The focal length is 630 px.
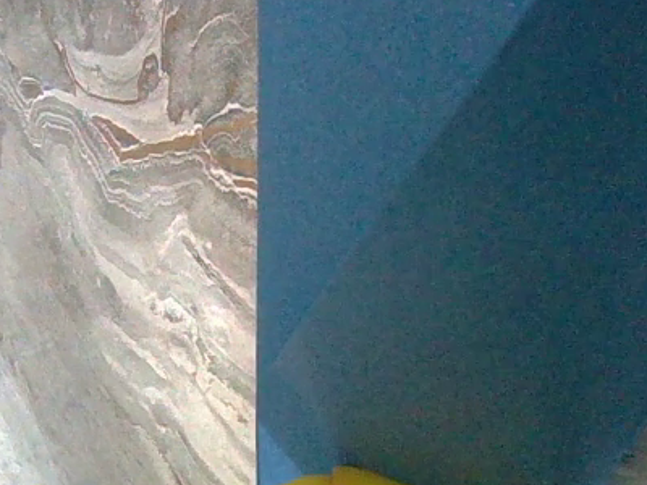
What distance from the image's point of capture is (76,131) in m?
0.151

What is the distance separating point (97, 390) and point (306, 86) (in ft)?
0.377

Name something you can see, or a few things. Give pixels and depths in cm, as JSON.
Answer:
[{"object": "folded paper", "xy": [505, 199], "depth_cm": 6.7}]

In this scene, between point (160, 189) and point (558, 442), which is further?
point (160, 189)

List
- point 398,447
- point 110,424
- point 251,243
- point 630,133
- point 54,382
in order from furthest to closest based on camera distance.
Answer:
1. point 54,382
2. point 110,424
3. point 251,243
4. point 398,447
5. point 630,133

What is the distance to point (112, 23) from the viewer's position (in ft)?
0.425

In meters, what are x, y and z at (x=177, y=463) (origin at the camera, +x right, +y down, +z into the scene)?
(-0.032, 0.049, 0.138)

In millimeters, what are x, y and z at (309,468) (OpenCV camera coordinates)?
(-2, 35, 98)

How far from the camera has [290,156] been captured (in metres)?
0.092

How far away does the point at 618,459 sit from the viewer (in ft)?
0.208

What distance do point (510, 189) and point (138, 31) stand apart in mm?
86

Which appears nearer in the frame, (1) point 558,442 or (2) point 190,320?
(1) point 558,442

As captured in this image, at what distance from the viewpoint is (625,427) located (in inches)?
2.46

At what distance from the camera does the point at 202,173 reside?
0.370ft

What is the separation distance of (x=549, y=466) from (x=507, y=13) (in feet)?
0.160

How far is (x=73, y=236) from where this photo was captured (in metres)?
0.162

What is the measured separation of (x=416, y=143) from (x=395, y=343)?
0.084 ft

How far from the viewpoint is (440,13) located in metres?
0.070
